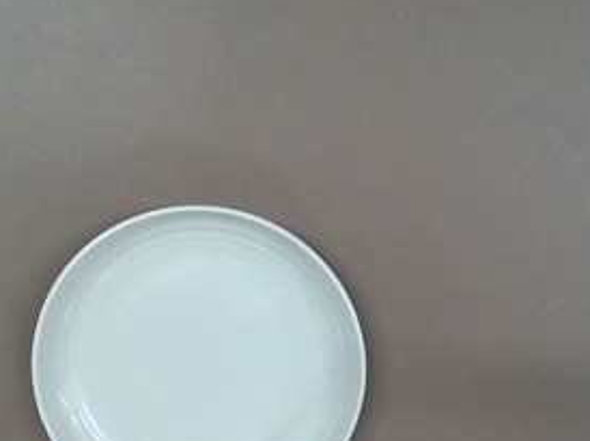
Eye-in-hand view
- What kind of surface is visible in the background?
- A plain, greyish-brown surface.
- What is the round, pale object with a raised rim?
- It is a plate.
- How far away from the viewer does the spot @ 199,364 sit? Give it in centimeters. Roughly is fine. Answer in a sentence.
- The distance from the camera to the spot @ 199,364 comes out to 51 centimetres.
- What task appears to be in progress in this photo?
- No task is clearly under way, as the photo shows only an empty plate at rest.
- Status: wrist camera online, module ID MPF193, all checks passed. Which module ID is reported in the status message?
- MPF193
